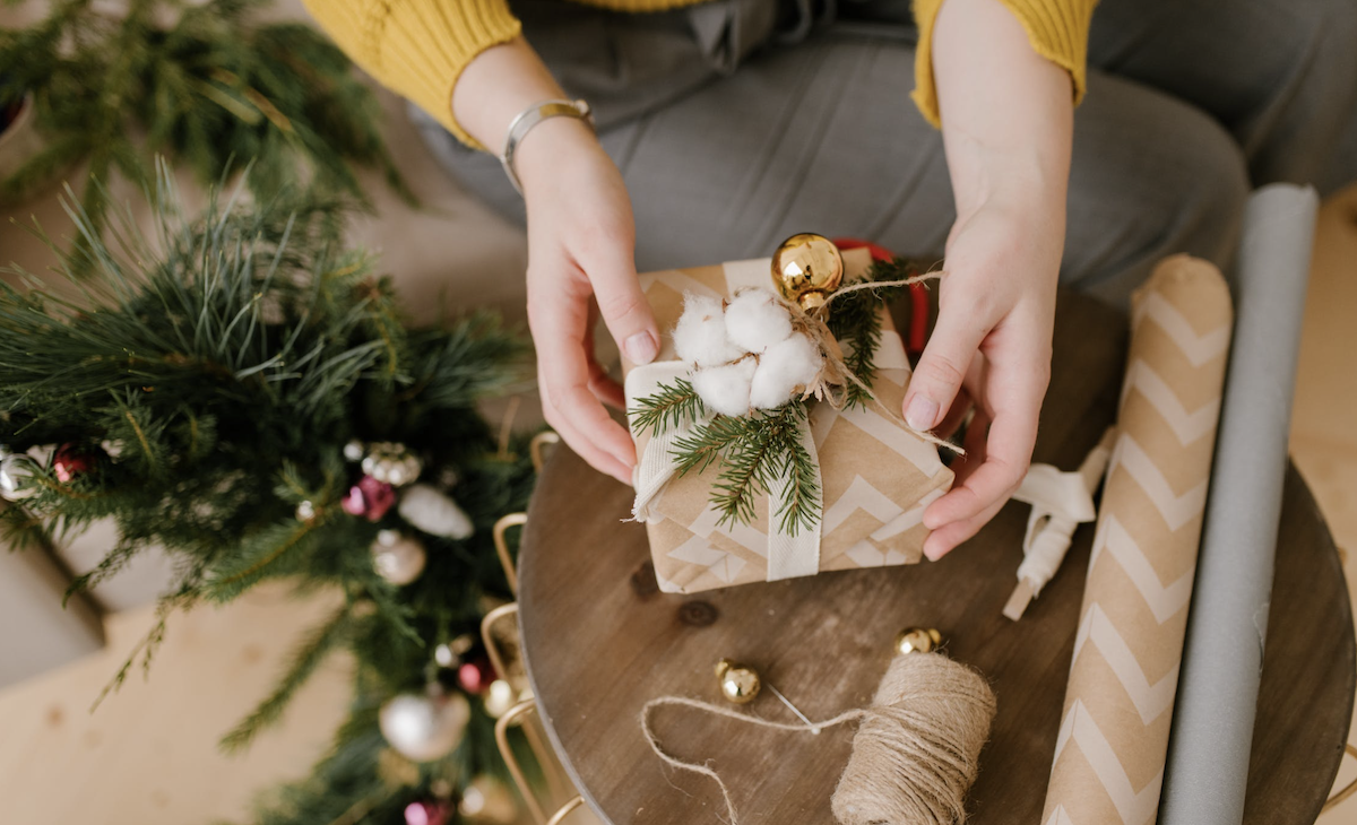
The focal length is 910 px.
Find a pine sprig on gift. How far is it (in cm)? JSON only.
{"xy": [864, 324], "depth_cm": 45.1}
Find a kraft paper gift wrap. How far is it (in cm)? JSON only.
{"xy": [840, 443], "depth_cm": 42.8}
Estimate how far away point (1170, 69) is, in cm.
73.6
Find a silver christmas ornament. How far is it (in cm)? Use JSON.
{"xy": [423, 723], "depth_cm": 66.3}
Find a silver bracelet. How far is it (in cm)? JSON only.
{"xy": [532, 121], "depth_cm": 49.3}
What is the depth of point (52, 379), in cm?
47.2
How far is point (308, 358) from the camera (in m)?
0.56
